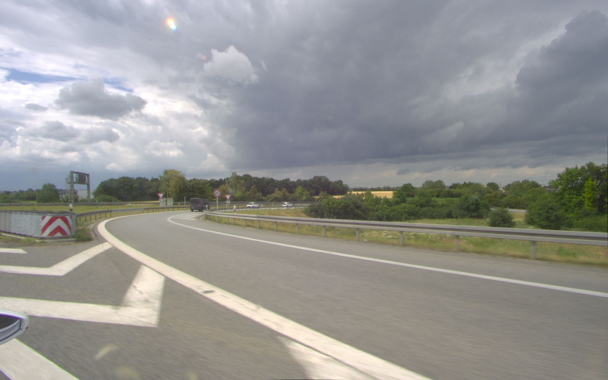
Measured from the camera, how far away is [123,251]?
354 inches

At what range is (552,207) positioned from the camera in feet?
237

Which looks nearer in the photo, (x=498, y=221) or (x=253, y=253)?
(x=253, y=253)

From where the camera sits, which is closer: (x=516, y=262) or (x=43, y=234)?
(x=516, y=262)

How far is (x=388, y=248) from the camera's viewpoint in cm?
1053

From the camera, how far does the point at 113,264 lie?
7.16m

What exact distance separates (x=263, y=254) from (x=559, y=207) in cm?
8782

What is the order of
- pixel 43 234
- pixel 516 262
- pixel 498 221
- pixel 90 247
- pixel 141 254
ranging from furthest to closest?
1. pixel 498 221
2. pixel 43 234
3. pixel 90 247
4. pixel 141 254
5. pixel 516 262

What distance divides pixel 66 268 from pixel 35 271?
0.51 meters

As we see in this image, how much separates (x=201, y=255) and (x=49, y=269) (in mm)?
3288

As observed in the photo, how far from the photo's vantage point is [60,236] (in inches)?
439

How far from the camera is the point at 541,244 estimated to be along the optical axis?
335 inches

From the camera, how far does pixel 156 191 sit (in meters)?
53.4

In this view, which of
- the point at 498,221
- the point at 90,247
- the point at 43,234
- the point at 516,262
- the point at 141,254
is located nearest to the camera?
the point at 516,262

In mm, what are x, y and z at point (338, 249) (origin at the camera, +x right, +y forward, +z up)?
(1114, 10099, -1679)

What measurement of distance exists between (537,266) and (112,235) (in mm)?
15397

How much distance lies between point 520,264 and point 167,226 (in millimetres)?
18477

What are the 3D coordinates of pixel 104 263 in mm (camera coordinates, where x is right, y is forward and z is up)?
(-4666, 7253, -1517)

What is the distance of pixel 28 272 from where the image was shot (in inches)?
251

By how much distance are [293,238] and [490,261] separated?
740 centimetres

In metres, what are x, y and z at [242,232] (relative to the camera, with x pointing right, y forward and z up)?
(-3.21, 16.06, -1.83)

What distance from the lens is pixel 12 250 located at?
351 inches

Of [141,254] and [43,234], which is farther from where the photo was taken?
[43,234]
